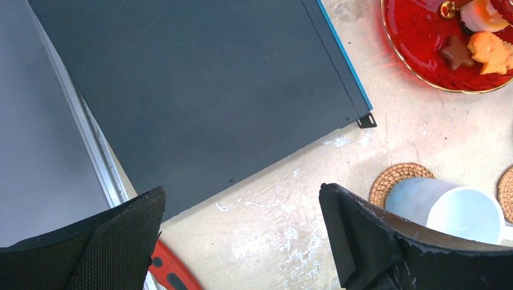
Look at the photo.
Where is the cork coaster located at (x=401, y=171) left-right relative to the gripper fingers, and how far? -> Right by 20.2 cm.
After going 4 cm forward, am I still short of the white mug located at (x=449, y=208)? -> Yes.
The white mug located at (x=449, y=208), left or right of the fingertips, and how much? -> Right by 23.8 cm.
